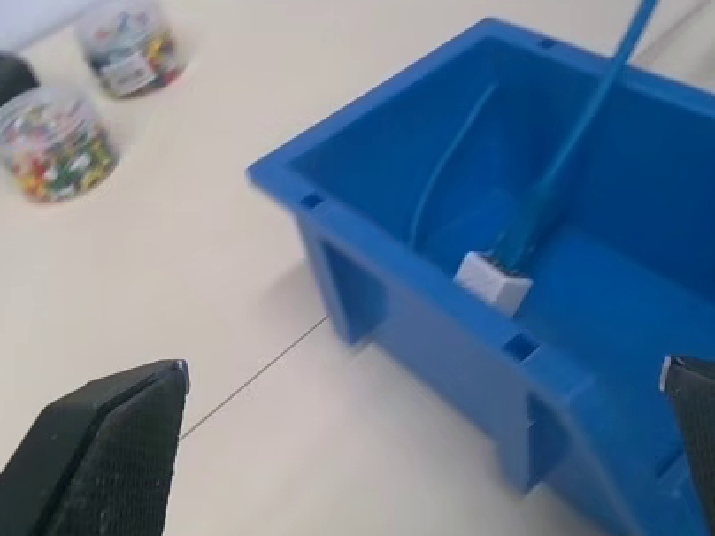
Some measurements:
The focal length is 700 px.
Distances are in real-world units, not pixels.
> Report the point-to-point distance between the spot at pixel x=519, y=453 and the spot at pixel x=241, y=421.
approx. 11.1 centimeters
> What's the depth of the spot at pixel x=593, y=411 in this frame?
approx. 17.0 centimeters
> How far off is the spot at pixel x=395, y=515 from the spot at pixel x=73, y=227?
approx. 25.8 centimeters
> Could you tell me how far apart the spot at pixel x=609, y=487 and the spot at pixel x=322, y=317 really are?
approx. 15.3 centimeters
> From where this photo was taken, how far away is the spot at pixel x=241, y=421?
approx. 27.2 centimeters
